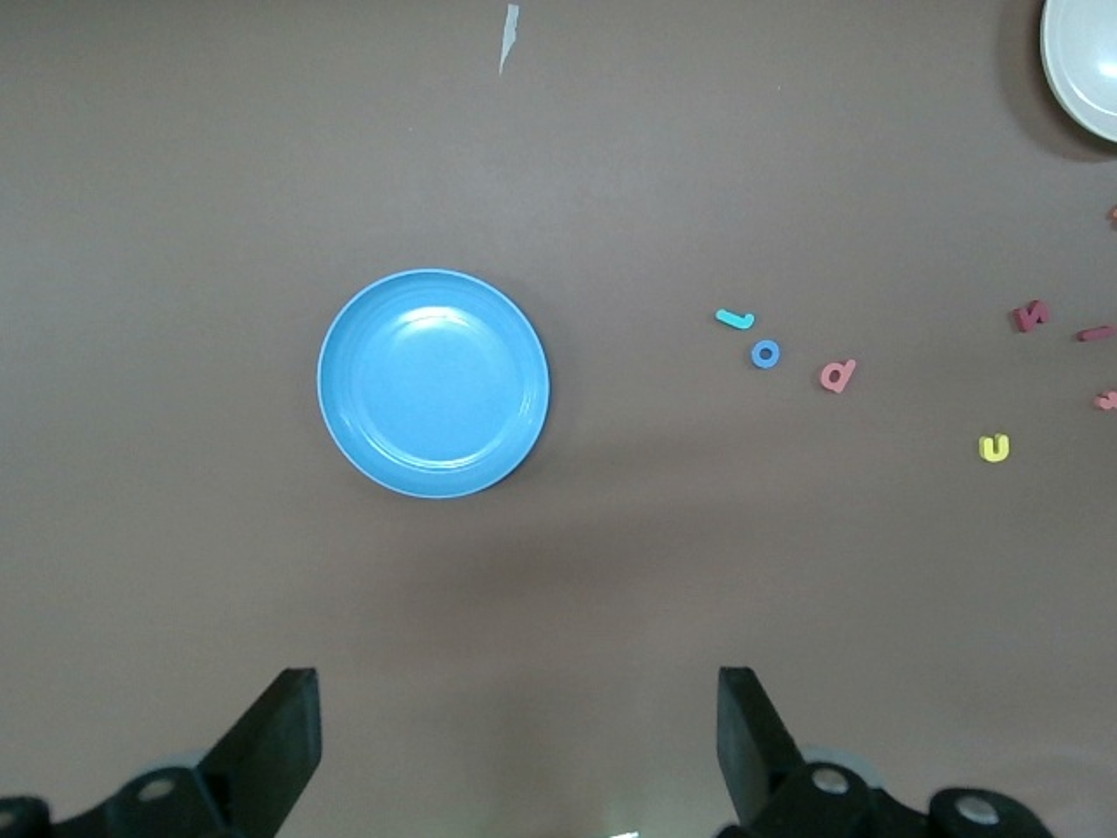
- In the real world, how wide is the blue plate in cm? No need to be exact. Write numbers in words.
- twenty centimetres
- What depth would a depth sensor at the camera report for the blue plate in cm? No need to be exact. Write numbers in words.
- fifty-nine centimetres
